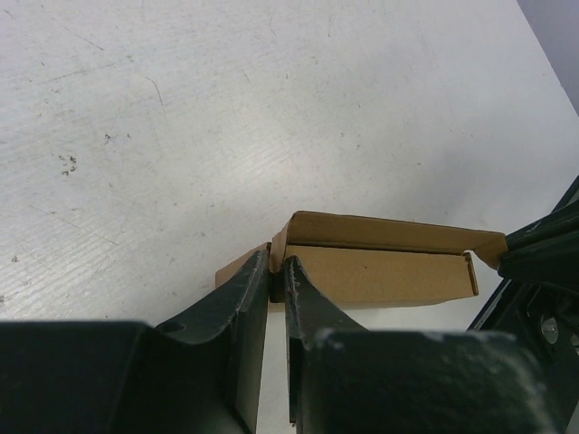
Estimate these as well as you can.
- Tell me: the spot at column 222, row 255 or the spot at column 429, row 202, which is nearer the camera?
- the spot at column 222, row 255
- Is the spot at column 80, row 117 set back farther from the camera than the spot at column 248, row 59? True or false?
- false
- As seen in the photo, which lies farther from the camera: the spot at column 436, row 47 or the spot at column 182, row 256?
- the spot at column 436, row 47
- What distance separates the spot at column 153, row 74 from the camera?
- 0.228 m
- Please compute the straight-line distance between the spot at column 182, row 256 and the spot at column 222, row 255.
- 0.025 m
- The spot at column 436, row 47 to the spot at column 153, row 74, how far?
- 0.312 m
